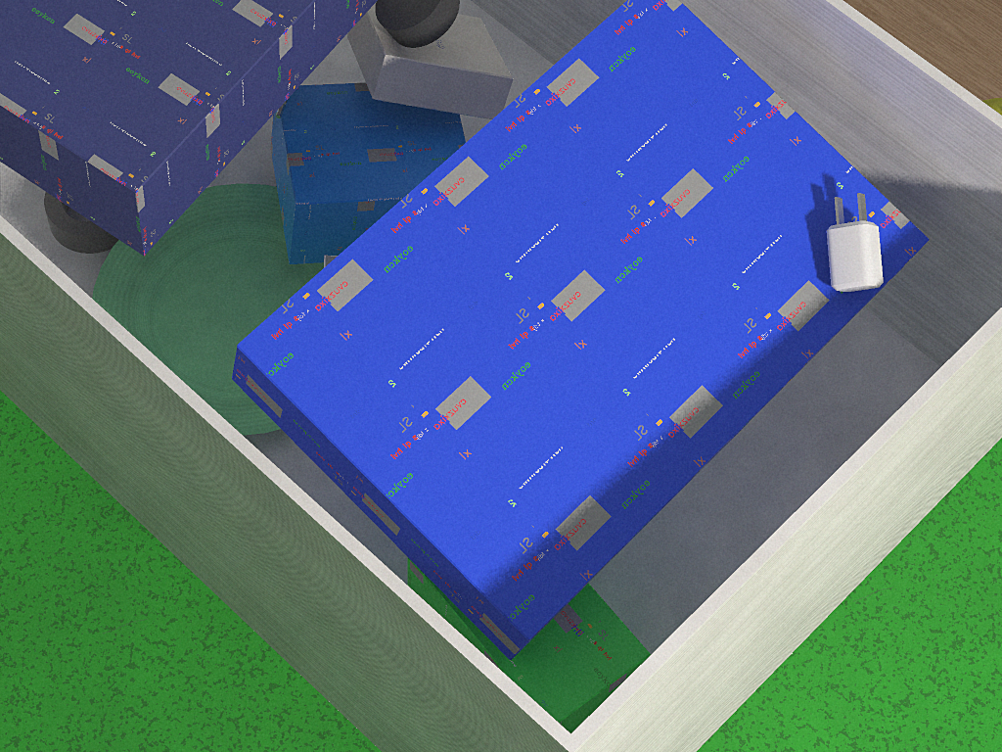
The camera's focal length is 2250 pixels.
Question: What distance is there between the box seen at x=350, y=163 and the charger seen at x=854, y=251? Report lengths in cm. Format: JSON
Answer: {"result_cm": 30.7}

Question: How far from the camera would you say the box seen at x=350, y=163 is? Report lengths in cm. Format: JSON
Answer: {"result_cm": 128.2}

Question: How far is the charger seen at x=854, y=251 from me, looking through this camera? Report lengths in cm. Format: JSON
Answer: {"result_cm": 113.8}

Question: 40 cm — is the spot at pixel x=77, y=320 closer than that to the camera? Format: JSON
Answer: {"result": false}

Question: Distance between the spot at pixel x=676, y=144 and the spot at pixel x=77, y=320 please
Report lengths in cm. Format: JSON
Answer: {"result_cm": 32.2}

